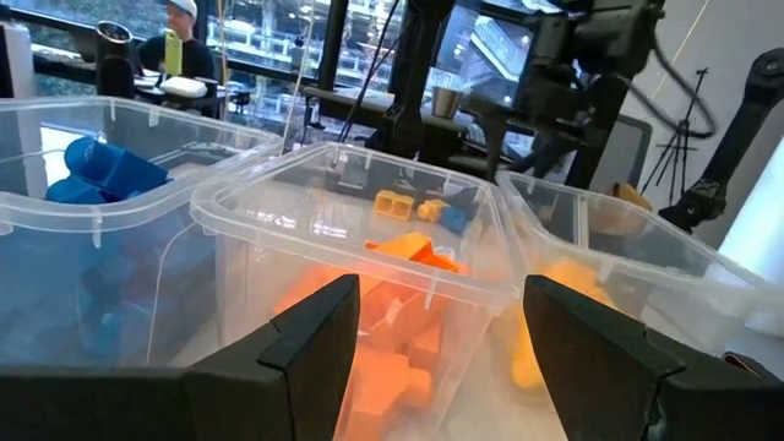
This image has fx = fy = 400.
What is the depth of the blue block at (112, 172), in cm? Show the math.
Actual size ≈ 3.3 cm
Edge pixels: (103, 190), (124, 149)
Apparent size = √((124 - 103)² + (190 - 149)²) = 46 px
Distance from the camera = focal length · actual size / apparent size = 400 · 3.3 / 46 = 28.7 cm
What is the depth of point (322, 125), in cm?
118.6
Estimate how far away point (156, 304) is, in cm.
24.8
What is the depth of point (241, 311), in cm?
23.4
